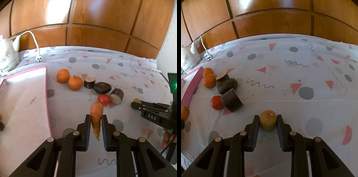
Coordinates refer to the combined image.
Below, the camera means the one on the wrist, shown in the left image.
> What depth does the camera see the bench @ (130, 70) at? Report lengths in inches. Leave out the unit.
14.7
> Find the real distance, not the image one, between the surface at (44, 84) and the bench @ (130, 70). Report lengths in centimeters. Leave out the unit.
37.6
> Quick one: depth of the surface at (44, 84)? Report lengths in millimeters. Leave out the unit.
220
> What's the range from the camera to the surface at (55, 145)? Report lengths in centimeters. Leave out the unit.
6.1
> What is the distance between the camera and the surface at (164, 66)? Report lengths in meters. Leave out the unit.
0.489
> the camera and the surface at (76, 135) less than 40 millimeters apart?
nope
